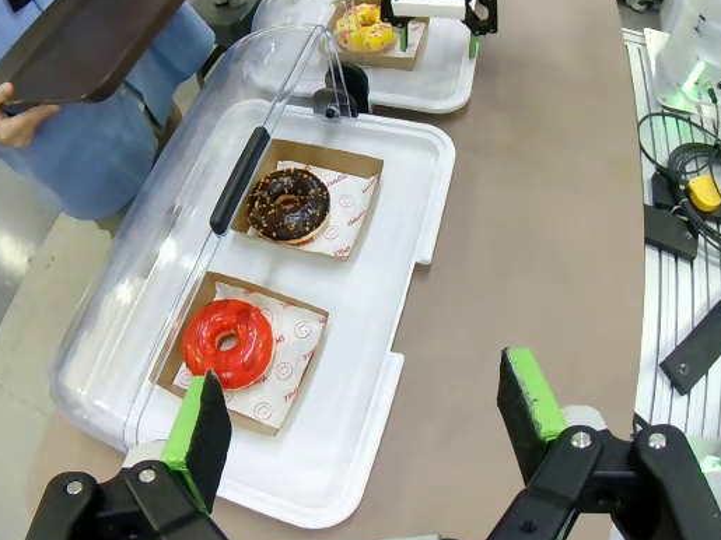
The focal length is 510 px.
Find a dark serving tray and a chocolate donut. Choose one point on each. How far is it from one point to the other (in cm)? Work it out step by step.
Dark serving tray: pixel (90, 35), depth ≈ 56.1 cm
Chocolate donut: pixel (290, 199), depth ≈ 55.9 cm
Difference in the image plane ≈ 32.9 cm
Depth difference = 56.1 − 55.9 = 0.2 cm
Straight-line distance = √(difference in the image plane² + depth difference²) = √(32.9² + 0.2²) = 32.9 cm
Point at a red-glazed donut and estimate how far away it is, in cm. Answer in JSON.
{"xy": [240, 364], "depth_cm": 46.0}
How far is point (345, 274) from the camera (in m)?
0.527
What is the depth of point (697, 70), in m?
0.704
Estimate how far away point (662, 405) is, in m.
0.531
